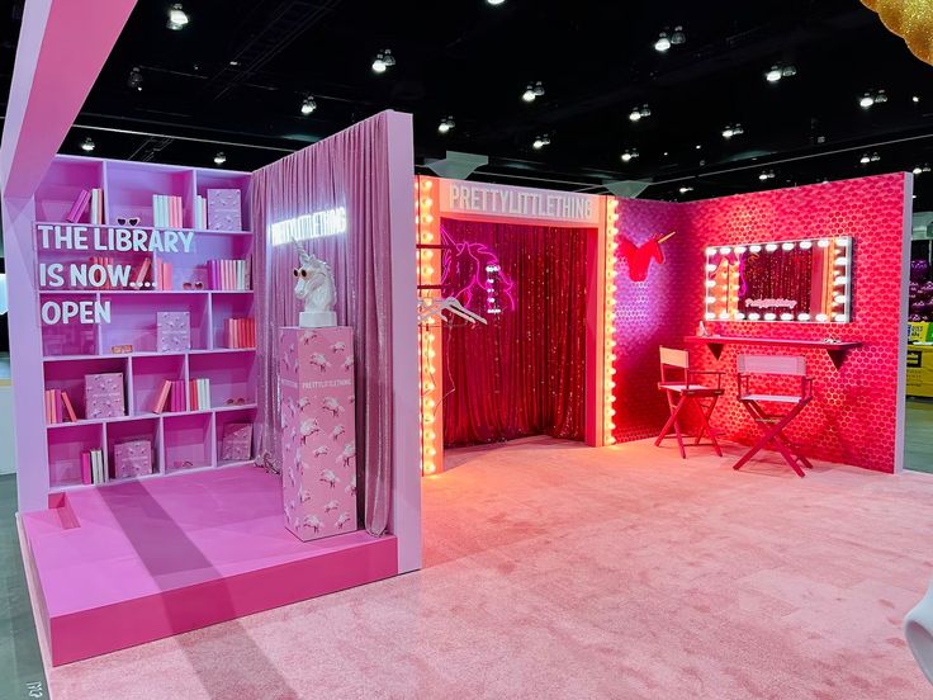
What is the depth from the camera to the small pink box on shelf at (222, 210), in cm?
572.7
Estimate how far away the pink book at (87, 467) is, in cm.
518.0
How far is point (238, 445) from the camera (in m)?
5.91
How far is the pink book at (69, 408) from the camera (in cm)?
509.8
